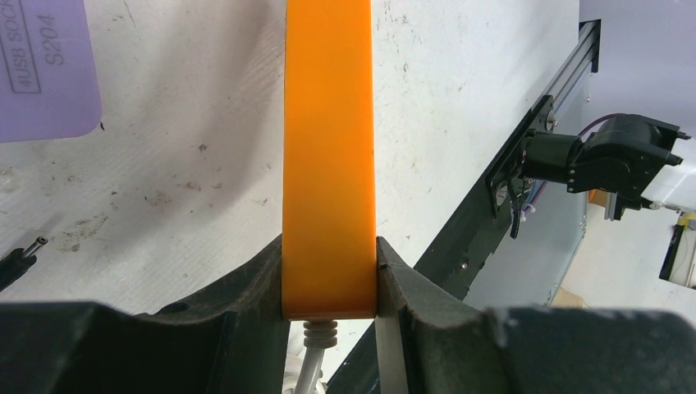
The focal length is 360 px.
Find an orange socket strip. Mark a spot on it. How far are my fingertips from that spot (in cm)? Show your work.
Where the fingertips would meet: at (333, 241), depth: about 14.9 cm
Orange socket strip: at (328, 139), depth: about 12.0 cm
Forward = object depth - fingertip depth = 12.0 - 14.9 = -2.9 cm
Right of the fingertips: about -0.1 cm
Down from the fingertips: about -3.8 cm
Distance = sqrt(forward^2 + right^2 + down^2) = sqrt((-2.9)^2 + (-0.1)^2 + (-3.8)^2) = 4.8 cm
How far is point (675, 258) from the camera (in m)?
2.217
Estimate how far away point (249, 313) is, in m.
0.077
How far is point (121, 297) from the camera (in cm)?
17.1
